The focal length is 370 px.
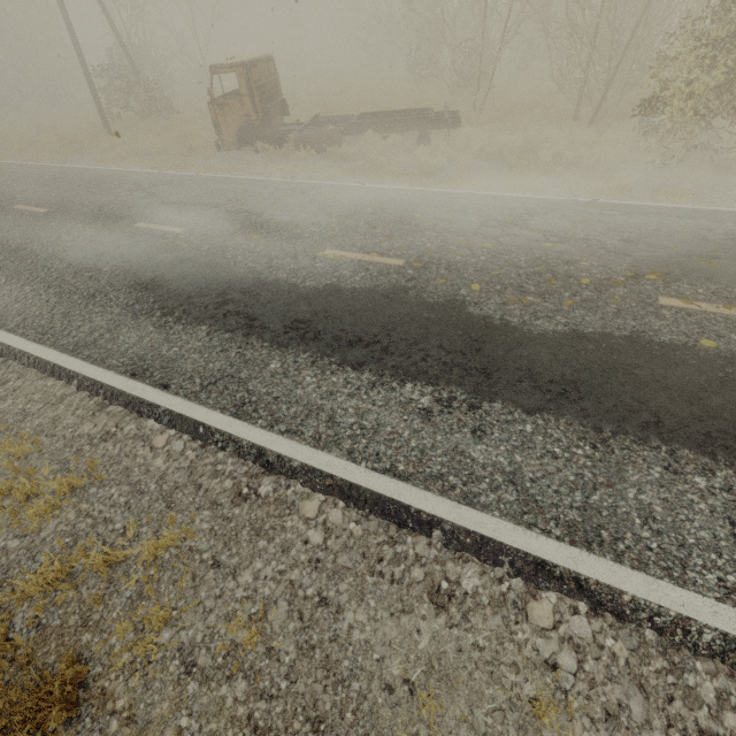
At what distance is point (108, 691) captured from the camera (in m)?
2.60

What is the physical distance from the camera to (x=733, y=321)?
430 centimetres

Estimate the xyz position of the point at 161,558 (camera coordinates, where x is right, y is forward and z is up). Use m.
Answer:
(-1.81, 3.23, -1.67)

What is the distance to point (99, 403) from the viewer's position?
4.65 meters

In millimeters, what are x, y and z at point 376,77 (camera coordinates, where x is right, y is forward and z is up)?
(517, 22047, 17396)

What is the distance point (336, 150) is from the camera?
11477 millimetres

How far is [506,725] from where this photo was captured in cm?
230

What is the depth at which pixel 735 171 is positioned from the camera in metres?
8.15

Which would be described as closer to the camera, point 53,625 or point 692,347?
point 53,625

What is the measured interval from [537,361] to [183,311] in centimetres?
503

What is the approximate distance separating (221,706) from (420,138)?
43.6 feet

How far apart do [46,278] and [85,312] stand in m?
1.91

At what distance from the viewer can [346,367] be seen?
4.43 metres

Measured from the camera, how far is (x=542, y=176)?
8.87 metres

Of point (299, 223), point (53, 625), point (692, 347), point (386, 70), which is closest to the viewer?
point (53, 625)

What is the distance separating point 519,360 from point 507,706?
3028mm

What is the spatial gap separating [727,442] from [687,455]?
0.42 m

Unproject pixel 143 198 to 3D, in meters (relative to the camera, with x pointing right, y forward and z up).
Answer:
(-5.92, 9.70, 4.47)

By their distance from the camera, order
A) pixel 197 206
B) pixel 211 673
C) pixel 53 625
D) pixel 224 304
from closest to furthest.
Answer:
pixel 211 673 → pixel 53 625 → pixel 224 304 → pixel 197 206

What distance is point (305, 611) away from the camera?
284cm

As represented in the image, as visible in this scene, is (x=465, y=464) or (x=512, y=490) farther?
(x=465, y=464)

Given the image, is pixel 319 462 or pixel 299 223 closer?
pixel 319 462

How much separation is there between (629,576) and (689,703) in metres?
0.69
